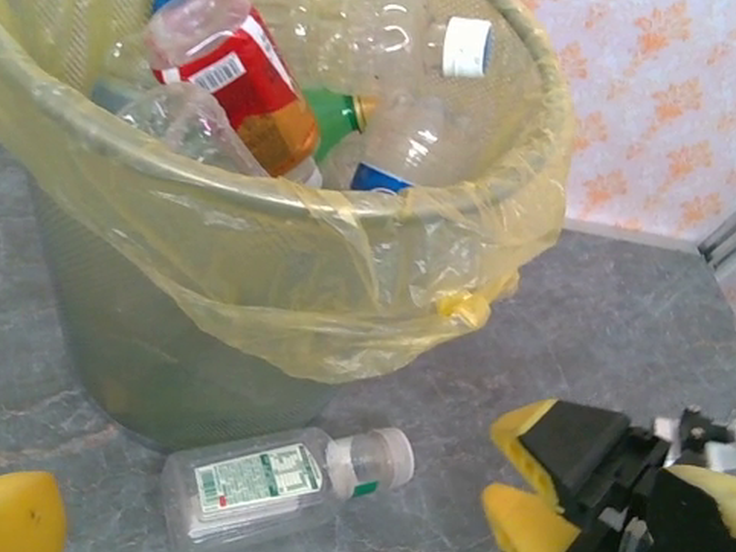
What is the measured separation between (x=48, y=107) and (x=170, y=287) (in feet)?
0.23

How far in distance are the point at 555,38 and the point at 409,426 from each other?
1.244ft

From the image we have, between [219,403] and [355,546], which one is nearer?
[219,403]

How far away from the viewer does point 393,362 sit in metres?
0.25

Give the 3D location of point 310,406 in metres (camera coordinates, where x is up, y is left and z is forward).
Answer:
(-0.083, 0.037, 0.382)

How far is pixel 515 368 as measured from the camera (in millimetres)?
551

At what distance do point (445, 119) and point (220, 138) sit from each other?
0.470ft

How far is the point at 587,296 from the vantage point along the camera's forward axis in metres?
0.65

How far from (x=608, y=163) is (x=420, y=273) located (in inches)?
22.51

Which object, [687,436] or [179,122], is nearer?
[179,122]

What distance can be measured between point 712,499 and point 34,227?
19.99 inches

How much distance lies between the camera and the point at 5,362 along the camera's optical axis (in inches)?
15.78

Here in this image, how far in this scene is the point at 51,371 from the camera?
407 mm

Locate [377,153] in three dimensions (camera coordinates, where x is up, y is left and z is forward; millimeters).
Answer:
(67, -5, 329)

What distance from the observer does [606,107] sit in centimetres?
63.3

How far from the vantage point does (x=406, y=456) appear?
0.41 metres

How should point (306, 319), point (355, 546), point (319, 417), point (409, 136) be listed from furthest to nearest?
point (319, 417) → point (355, 546) → point (409, 136) → point (306, 319)

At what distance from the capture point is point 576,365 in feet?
1.90

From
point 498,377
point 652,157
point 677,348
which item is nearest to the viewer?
point 498,377

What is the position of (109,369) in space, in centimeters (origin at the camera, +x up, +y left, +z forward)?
(-5.4, 14.8, 33.7)

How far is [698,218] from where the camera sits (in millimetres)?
783

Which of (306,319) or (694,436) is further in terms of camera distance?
(694,436)

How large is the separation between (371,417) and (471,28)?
0.953ft
